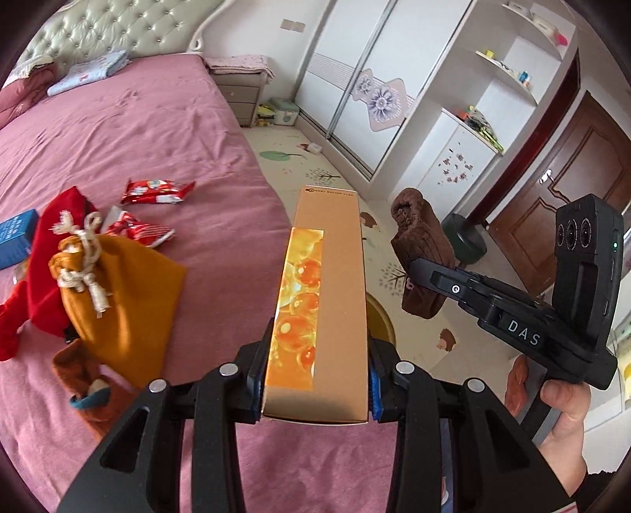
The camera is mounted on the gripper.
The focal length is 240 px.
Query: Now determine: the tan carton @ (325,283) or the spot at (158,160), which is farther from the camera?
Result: spot at (158,160)
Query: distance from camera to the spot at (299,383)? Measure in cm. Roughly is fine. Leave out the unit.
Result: 7
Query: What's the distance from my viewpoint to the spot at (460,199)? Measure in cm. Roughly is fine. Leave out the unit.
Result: 127
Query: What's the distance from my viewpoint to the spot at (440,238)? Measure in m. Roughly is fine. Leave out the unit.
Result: 0.15
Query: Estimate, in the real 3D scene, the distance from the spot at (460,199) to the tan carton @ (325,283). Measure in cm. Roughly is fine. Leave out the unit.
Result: 152
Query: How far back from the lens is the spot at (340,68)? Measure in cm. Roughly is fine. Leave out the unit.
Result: 127
